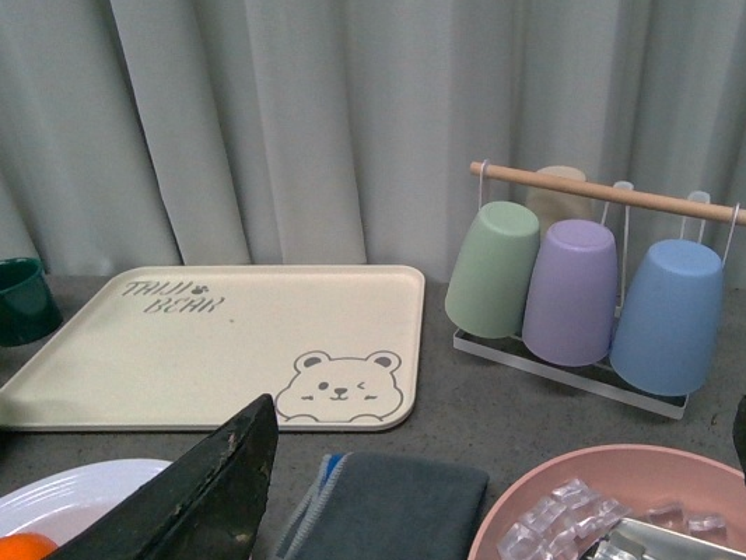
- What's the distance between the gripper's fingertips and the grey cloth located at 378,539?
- 313 millimeters
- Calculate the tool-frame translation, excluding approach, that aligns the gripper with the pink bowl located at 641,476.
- right by 108 millimeters / down by 198 millimeters
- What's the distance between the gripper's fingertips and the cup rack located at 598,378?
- 431 millimeters
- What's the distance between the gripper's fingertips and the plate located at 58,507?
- 444 millimeters
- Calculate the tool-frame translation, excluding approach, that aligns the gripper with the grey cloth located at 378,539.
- left by 55 millimeters / down by 264 millimeters
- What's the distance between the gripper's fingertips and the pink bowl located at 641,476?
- 273 millimeters
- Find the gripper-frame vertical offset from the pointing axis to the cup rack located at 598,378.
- down by 258 millimeters
